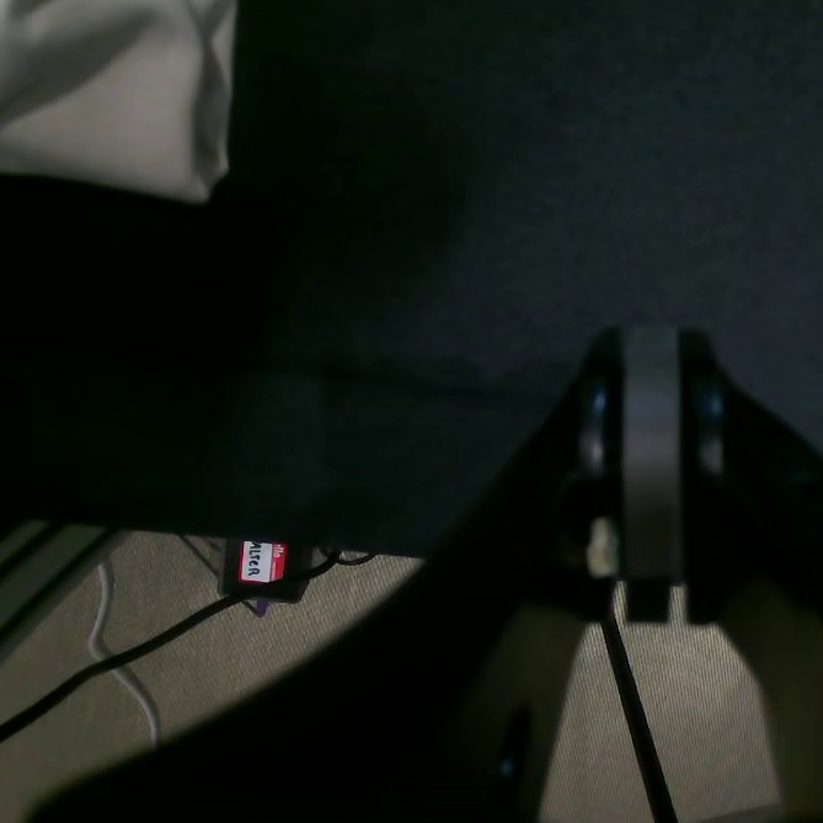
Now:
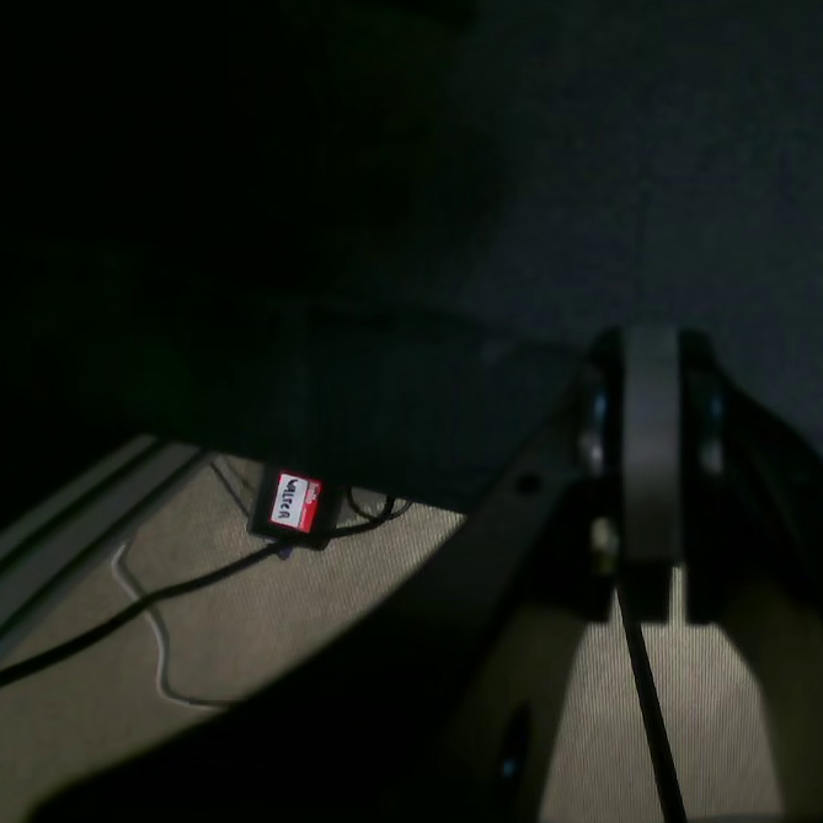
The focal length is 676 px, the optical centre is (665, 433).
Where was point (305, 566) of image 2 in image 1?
[285, 619]
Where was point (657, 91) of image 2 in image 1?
[424, 104]
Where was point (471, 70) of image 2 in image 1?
[230, 107]
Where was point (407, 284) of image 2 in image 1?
[209, 325]
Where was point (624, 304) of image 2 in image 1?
[436, 316]
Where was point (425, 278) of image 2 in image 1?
[225, 316]
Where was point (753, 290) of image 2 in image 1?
[567, 286]
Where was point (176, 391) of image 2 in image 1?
out of view
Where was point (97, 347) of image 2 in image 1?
out of view
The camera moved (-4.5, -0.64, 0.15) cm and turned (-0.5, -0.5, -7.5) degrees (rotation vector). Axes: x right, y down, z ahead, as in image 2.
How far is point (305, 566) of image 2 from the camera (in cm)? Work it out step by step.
In image 1: (285, 619)
Lens distortion: small
With the camera's turn undone = (285, 619) rotated by (0.5, 0.5, 7.5) degrees = (273, 561)
Parallax in x = 273 − 305 = -32 px
Pixels from centre = 273 − 665 = -392 px
Depth = (focal length × move right − pixels from centre × move ahead) / parallax = (676 × (-4.5) − (-392) × 0.15) / (-32) = (-3042 − (-58.8)) / (-32) = -2983.2 / (-32) = 93.2 cm
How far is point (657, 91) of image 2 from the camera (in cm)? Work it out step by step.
In image 1: (424, 104)
Lens distortion: small
With the camera's turn undone = (424, 104) rotated by (0.5, 0.5, 7.5) degrees = (475, 69)
Parallax in x = 475 − 657 = -182 px
Pixels from centre = 475 − 665 = -190 px
Depth = (focal length × move right − pixels from centre × move ahead) / parallax = (676 × (-4.5) − (-190) × 0.15) / (-182) = (-3042 − (-28.5)) / (-182) = -3013.5 / (-182) = 16.6 cm
